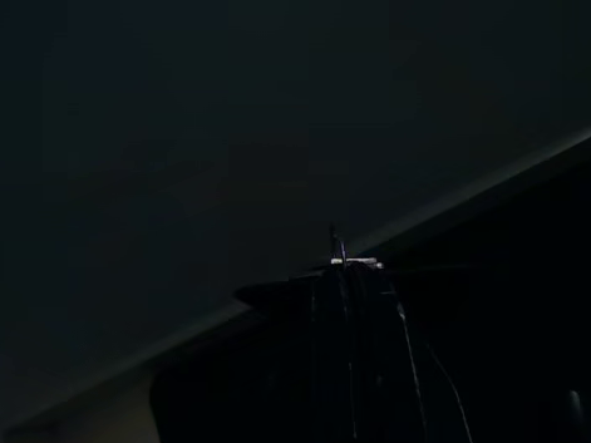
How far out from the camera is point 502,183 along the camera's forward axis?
0.630 meters

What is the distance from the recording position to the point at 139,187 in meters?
0.340

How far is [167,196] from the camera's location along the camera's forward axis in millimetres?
363

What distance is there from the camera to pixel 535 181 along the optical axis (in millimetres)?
669

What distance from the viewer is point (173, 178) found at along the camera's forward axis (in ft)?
1.135

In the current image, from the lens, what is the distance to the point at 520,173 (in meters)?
0.624
